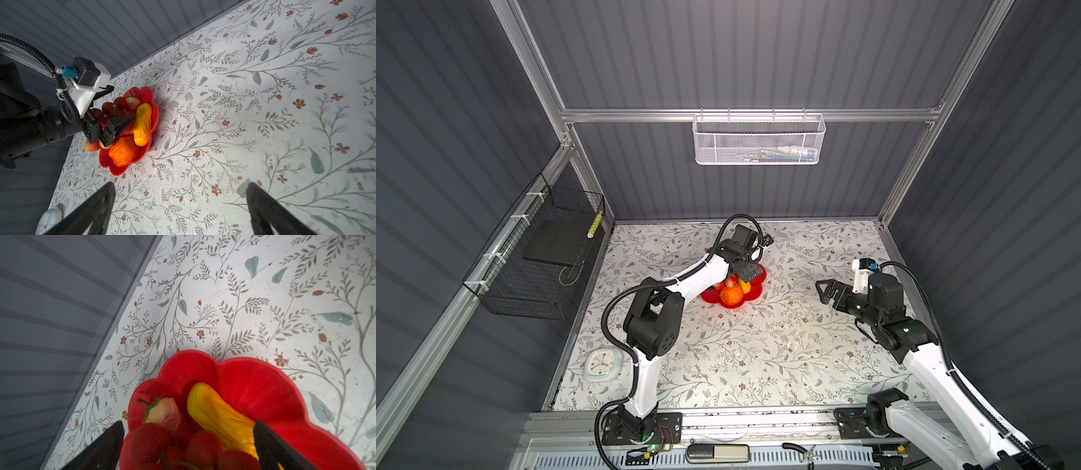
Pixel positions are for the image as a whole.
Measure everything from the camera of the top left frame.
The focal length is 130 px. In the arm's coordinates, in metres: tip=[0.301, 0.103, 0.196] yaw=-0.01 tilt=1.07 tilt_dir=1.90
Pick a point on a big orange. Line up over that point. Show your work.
Big orange: at (123, 153)
Going straight down, the gripper lands at: (234, 190)
Error right in the image ≈ -0.243 m
Error up in the image ≈ 0.081 m
Image right, in the arm's axes = (cos(yaw), sin(yaw)) = (cos(-0.01), sin(-0.01)) = (1.000, -0.010)
Image up, in the arm's axes = (-sin(yaw), cos(yaw)) = (0.010, 1.000)
Move = error right · image right + error up · image up = -0.243 · (1.000, -0.010) + 0.081 · (0.010, 1.000) = (-0.242, 0.083) m
Goal = tip + move = (0.301, 0.103) + (-0.242, 0.083) = (0.059, 0.186) m
Length of the move = √((-0.242)² + 0.083²) = 0.256 m
Lined up before moving (within 0.02 m)? 0.256 ≥ 0.02, so no
